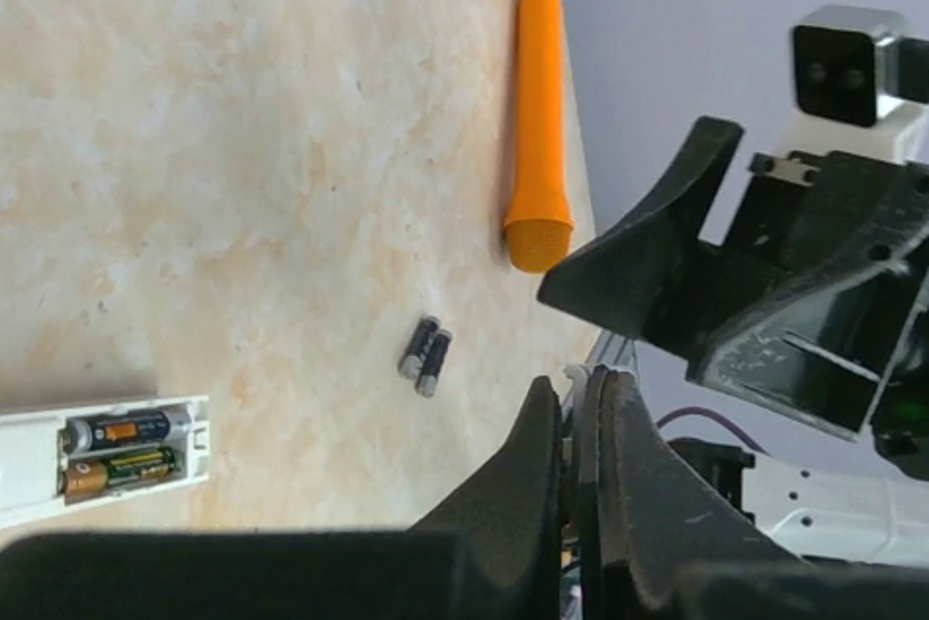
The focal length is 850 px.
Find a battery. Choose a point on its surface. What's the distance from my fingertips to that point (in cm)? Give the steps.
Where the fingertips would meet: at (589, 391), depth: about 14.9 cm
Battery: at (128, 429), depth: about 25.2 cm
Ahead = object depth - fingertip depth = 25.2 - 14.9 = 10.3 cm
Right of the fingertips: about -13.9 cm
Down from the fingertips: about 2.5 cm
Distance = sqrt(ahead^2 + right^2 + down^2) = sqrt(10.3^2 + (-13.9)^2 + 2.5^2) = 17.5 cm
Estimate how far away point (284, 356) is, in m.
0.362
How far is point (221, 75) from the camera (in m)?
0.331
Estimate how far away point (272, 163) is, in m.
0.359
